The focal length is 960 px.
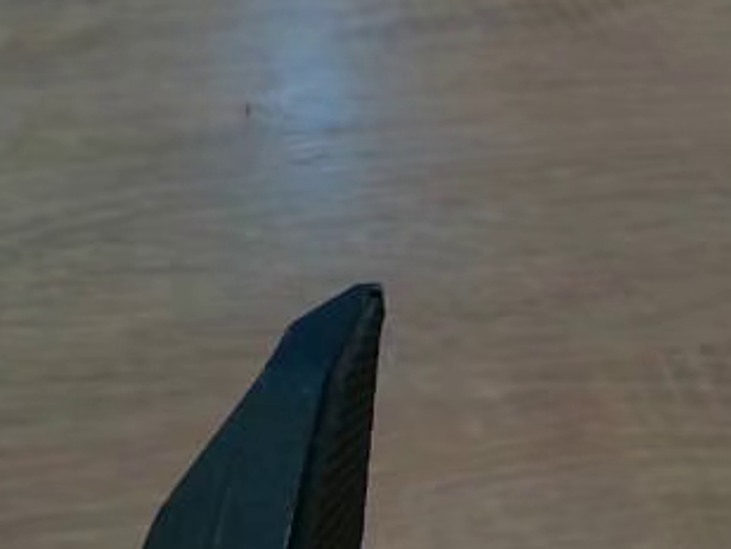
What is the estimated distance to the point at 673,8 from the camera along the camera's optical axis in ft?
1.28

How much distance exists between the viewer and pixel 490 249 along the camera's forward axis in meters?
0.28

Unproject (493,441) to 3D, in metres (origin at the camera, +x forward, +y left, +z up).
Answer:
(0.227, -0.030, -0.039)

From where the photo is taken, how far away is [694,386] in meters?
0.23

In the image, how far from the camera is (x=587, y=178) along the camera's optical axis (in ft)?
0.98

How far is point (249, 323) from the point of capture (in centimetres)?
25.9

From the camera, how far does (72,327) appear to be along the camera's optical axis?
257mm

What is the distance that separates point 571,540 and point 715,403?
0.175 ft

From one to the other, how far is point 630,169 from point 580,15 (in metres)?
0.11

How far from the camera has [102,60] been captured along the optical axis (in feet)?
1.20

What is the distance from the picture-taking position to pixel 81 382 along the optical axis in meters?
0.24

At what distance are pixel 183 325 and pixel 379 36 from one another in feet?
0.55

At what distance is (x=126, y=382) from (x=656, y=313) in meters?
0.14

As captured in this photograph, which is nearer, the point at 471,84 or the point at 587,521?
the point at 587,521

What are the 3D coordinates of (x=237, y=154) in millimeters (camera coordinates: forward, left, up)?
(318, 41, 39)

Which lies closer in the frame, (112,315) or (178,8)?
(112,315)

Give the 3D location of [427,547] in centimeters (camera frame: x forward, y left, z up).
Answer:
(20.7, -1.3, -5.7)

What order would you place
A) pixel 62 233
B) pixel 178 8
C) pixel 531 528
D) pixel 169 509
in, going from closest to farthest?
pixel 169 509
pixel 531 528
pixel 62 233
pixel 178 8

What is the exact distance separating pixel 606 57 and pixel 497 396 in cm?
17.9

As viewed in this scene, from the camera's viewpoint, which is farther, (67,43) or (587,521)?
(67,43)

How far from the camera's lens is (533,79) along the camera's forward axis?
349mm

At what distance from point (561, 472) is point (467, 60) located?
0.19m

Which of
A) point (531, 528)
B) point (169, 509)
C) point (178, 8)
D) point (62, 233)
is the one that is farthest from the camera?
point (178, 8)
